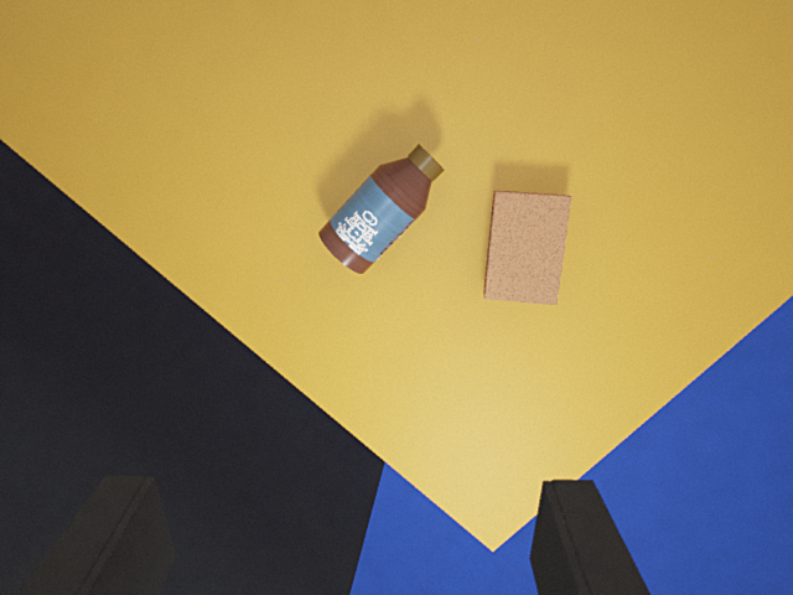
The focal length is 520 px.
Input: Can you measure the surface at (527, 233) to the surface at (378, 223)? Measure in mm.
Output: around 124 millimetres
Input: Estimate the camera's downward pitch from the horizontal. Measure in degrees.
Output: around 75 deg
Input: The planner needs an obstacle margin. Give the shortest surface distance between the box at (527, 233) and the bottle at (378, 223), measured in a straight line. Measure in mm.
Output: around 45 millimetres
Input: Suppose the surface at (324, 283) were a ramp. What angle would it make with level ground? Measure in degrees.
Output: around 0 deg
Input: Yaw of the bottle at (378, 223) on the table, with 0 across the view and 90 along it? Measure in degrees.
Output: around 46 deg
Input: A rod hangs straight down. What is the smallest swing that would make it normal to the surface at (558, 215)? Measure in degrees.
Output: around 0 deg
